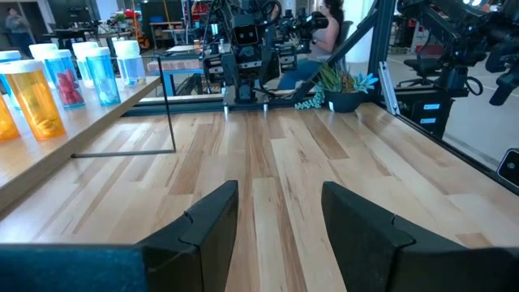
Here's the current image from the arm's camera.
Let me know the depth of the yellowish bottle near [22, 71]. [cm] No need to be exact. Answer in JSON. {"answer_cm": 20}
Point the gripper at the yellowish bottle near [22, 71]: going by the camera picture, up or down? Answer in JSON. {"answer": "up"}
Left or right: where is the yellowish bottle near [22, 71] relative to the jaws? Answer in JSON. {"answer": "left"}
